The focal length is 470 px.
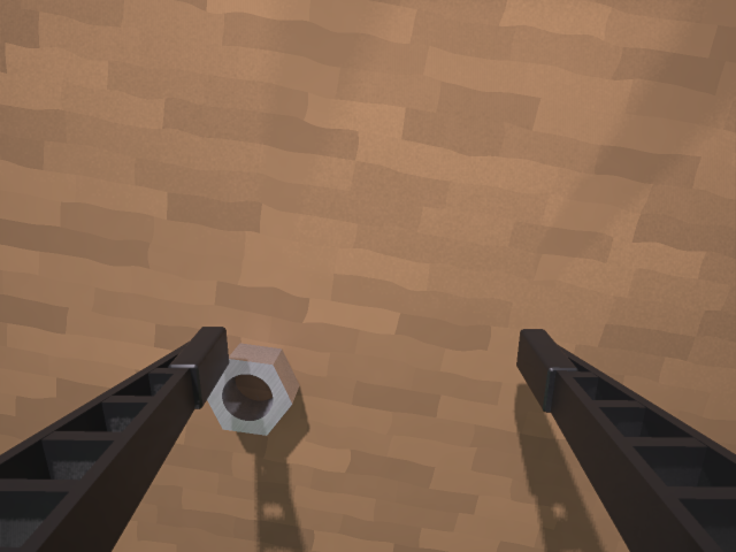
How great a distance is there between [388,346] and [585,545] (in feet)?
0.359

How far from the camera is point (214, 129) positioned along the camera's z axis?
148mm

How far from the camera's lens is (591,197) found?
5.84 inches

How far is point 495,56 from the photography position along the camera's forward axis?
0.459 ft

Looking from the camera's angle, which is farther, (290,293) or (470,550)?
(470,550)

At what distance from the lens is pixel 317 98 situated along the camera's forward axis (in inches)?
5.69

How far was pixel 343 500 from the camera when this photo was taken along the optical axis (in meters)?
0.178

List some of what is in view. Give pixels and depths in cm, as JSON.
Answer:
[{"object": "nut", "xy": [246, 408], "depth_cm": 16.3}]

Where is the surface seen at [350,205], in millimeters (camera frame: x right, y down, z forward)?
(-6, -23, 152)

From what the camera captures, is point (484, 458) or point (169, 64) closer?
point (169, 64)

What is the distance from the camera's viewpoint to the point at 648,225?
0.150 meters

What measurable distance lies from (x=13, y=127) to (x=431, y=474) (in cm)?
18.3

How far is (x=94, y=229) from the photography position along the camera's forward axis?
0.157m

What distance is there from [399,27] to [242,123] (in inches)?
2.19

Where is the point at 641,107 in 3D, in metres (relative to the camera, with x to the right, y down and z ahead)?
(0.082, -0.051, 0.142)

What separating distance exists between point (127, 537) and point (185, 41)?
0.600 ft

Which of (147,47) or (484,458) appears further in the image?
(484,458)

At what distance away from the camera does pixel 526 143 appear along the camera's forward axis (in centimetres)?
14.5
